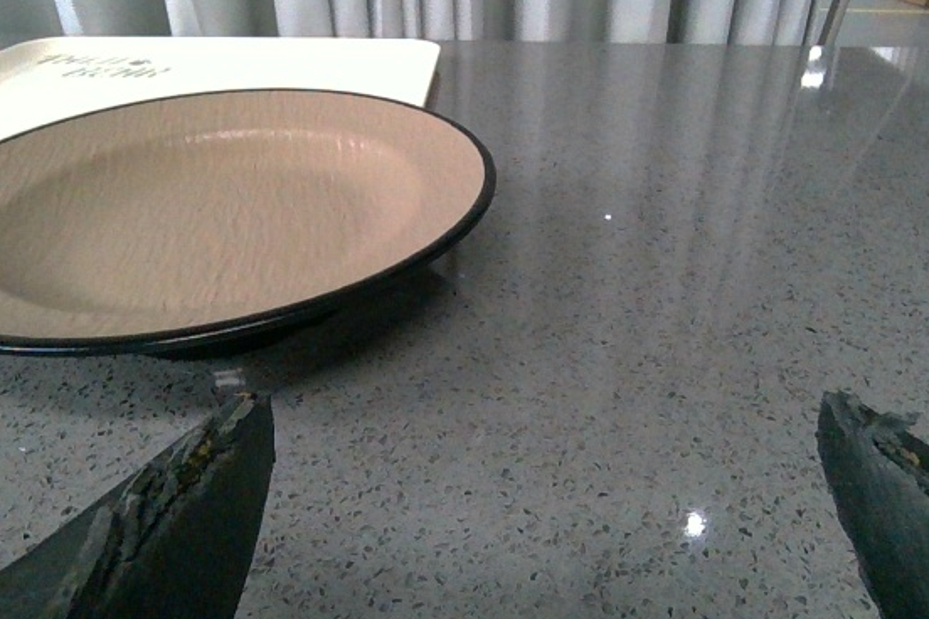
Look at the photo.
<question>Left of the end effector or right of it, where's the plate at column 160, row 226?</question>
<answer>Left.</answer>
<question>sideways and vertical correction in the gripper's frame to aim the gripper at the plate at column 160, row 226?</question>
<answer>Left: 14.7cm and down: 6.3cm.</answer>
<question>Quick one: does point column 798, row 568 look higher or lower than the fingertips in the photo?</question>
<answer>Lower.</answer>
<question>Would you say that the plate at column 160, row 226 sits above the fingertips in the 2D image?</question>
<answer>Yes.</answer>
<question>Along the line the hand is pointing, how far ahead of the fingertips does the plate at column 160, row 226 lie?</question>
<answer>18.4cm.</answer>
